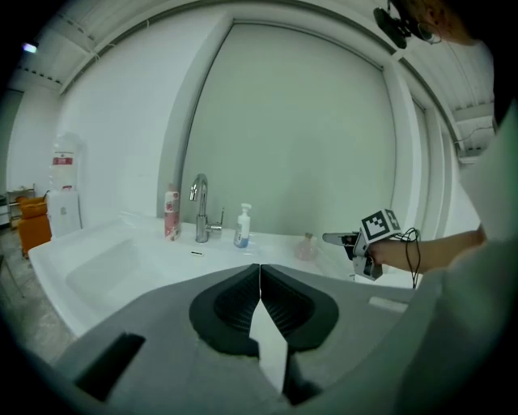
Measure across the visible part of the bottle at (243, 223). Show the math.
Physical size ~ 16.8 cm
Opposite edges: (240, 247), (246, 203)
Size in pixels = sqrt((246 - 240)**2 + (247 - 203)**2) = 44 px
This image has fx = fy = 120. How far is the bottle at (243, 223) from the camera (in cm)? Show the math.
Depth = focal length * physical size / size in pixels = 120 * 16.8 / 44 = 45.8 cm
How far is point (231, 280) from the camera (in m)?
0.075
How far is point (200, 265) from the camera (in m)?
0.400
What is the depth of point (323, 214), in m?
0.700
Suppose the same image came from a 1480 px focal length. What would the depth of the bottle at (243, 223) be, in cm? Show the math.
Depth = focal length * physical size / size in pixels = 1480 * 16.8 / 44 = 565.1 cm
